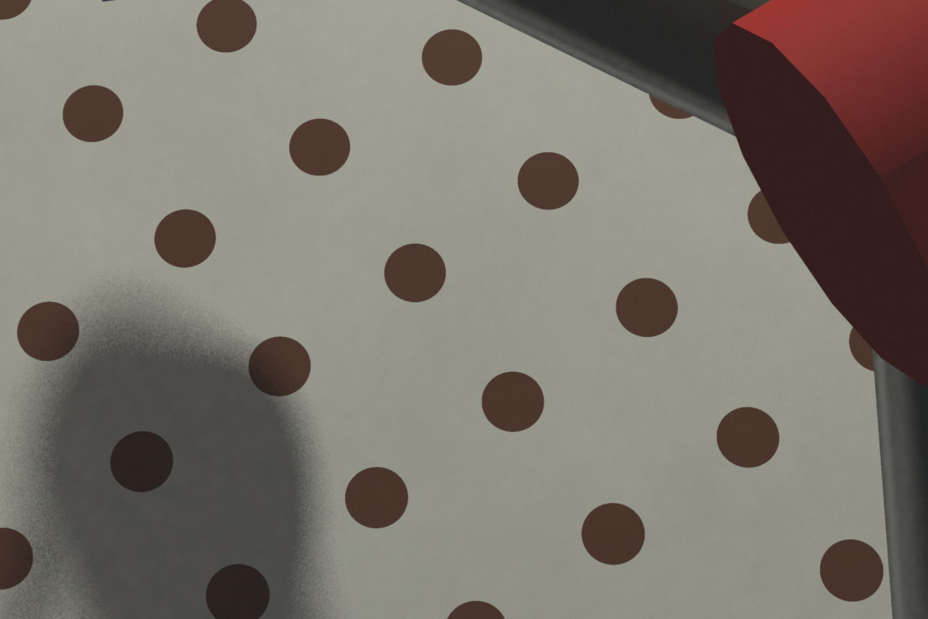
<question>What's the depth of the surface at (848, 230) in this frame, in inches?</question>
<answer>roughly 17.4 in</answer>
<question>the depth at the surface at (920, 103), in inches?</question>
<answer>roughly 16.5 in</answer>
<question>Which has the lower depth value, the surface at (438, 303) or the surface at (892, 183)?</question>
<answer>the surface at (892, 183)</answer>
